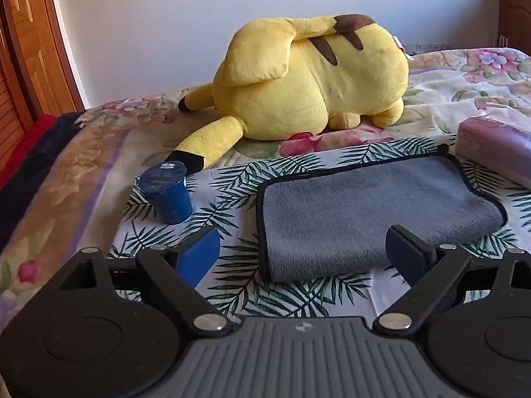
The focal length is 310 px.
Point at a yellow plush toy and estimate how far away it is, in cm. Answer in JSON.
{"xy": [289, 75], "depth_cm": 51.9}
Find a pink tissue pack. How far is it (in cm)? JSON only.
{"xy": [508, 149], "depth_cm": 37.9}
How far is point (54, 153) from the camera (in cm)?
51.1
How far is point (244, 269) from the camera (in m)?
0.318
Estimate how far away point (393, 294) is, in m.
0.275
